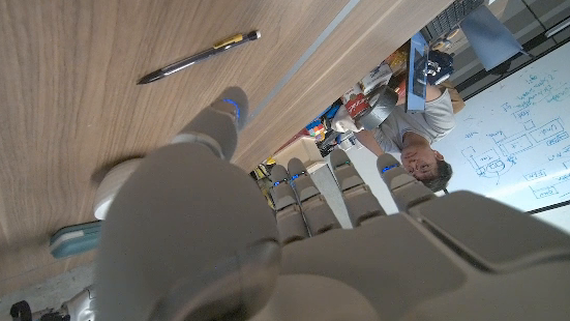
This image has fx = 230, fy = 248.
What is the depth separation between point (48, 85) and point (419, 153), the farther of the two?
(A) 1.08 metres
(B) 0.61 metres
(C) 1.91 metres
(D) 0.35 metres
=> A
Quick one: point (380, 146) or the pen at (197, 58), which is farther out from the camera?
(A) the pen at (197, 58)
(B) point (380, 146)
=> B
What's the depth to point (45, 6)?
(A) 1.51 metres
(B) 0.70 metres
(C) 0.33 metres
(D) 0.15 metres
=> D
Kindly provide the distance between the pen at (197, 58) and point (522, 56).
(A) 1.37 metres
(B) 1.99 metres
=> B
